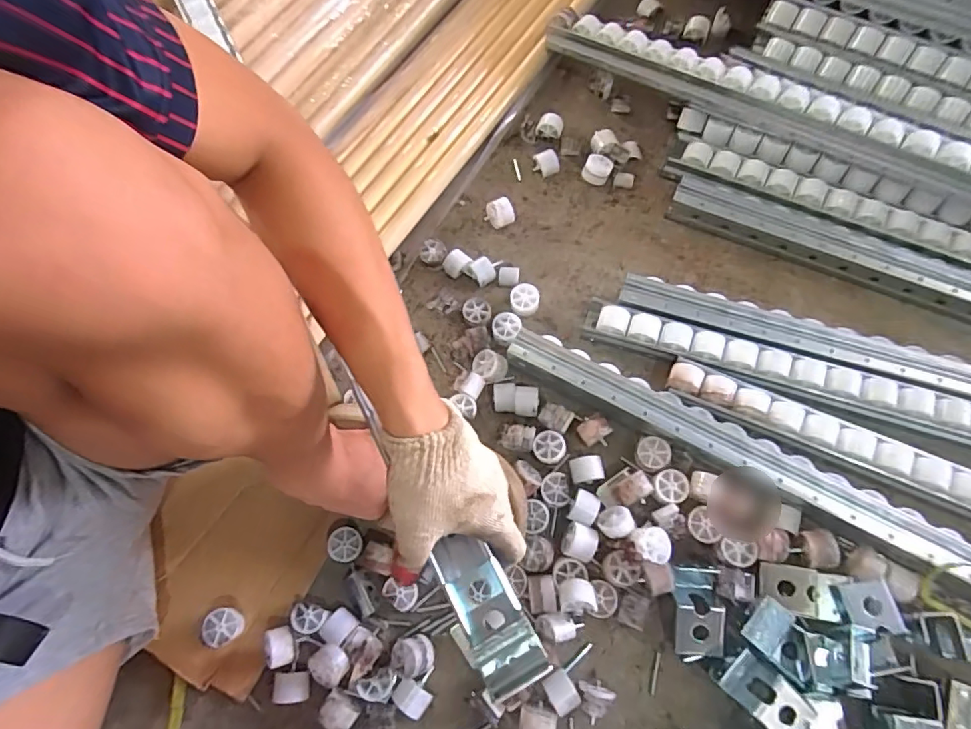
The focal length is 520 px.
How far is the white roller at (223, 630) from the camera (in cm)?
52.1
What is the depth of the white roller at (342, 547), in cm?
55.6
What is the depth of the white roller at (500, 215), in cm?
68.5
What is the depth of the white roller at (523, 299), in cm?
64.3
